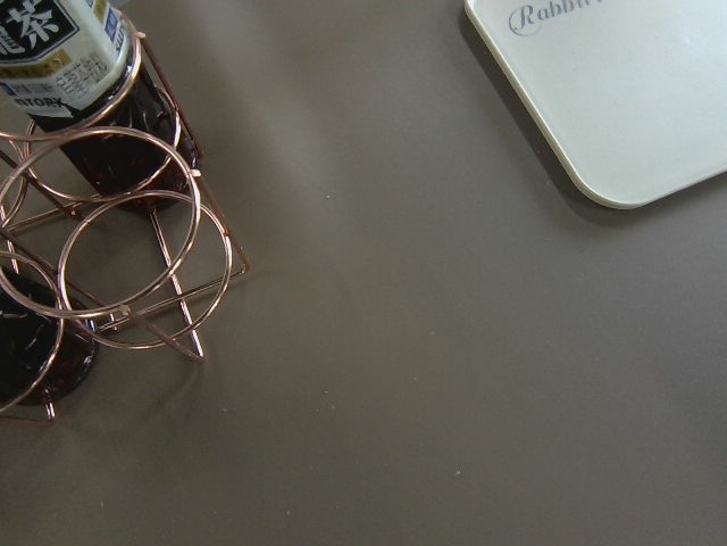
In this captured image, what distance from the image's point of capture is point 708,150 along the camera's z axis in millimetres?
370

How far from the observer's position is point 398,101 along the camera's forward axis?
382mm

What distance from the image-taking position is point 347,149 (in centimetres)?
36.7

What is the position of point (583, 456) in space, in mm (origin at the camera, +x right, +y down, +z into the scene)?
(125, 103, 302)

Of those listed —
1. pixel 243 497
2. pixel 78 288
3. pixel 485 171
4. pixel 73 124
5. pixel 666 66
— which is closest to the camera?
pixel 73 124

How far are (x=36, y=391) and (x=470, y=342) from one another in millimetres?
246

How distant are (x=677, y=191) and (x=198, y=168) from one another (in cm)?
32.8

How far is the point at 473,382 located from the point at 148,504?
7.67 inches

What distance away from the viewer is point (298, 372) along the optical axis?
12.41 inches

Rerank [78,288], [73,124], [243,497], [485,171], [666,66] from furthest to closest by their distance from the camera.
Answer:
[666,66]
[485,171]
[78,288]
[243,497]
[73,124]

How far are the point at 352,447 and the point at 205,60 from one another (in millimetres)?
294

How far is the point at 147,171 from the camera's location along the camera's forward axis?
0.298m

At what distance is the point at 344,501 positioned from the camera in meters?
0.292

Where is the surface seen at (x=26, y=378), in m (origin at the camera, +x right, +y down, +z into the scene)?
(-0.163, 0.049, 0.254)

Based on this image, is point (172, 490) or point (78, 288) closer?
point (172, 490)

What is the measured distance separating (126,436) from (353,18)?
334 mm

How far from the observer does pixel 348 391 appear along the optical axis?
12.28 inches

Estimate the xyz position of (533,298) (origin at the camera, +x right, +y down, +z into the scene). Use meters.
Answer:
(0.107, 0.014, 0.333)

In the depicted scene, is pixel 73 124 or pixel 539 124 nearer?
pixel 73 124

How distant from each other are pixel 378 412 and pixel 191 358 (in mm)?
116

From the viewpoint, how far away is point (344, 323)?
0.326 metres

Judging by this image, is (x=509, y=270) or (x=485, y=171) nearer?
(x=509, y=270)

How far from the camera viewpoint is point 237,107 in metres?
0.378
